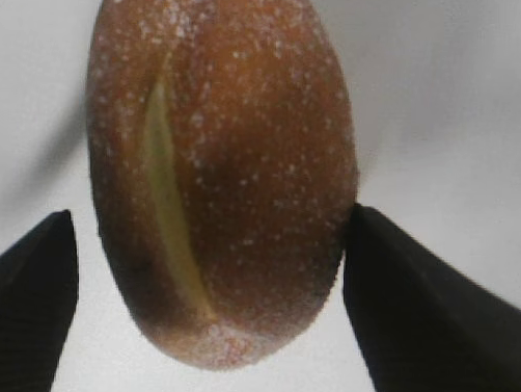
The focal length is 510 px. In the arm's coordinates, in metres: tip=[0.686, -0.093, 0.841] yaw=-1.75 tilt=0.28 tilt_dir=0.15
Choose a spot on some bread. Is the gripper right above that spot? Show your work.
Bread: at (222, 141)
Going straight down, the gripper lands at: (209, 244)
Offset right in the picture: about 0.003 m
Offset up in the picture: about 0.027 m
Picture right, in the arm's axes = (cos(yaw), sin(yaw)) = (cos(-1.75), sin(-1.75)) = (-0.178, -0.984)
Picture up, in the arm's axes = (-sin(yaw), cos(yaw)) = (0.984, -0.178)
Move = offset right * picture right + offset up * picture up = 0.003 * (-0.178, -0.984) + 0.027 * (0.984, -0.178) = (0.026, -0.008) m
Goal = tip + move = (0.686, -0.093) + (0.026, -0.008) = (0.712, -0.101) m
Length of the move = sqrt(0.026^2 + (-0.008)^2) = 0.027 m
Lined up (within 0.02 m)? 0.027 >= 0.02, so no
